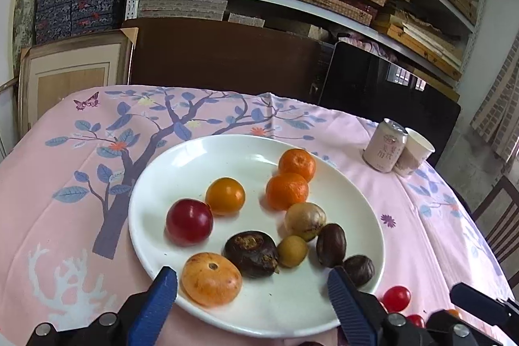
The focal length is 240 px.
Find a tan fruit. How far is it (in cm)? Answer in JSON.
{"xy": [210, 279], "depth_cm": 15.9}
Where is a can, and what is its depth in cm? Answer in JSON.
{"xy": [386, 146], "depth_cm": 38.0}
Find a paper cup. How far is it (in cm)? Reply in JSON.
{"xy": [417, 149], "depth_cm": 37.3}
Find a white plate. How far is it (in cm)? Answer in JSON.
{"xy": [289, 304], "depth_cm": 19.1}
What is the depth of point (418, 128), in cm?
110.6
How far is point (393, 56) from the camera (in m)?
1.029
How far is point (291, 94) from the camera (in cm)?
104.6
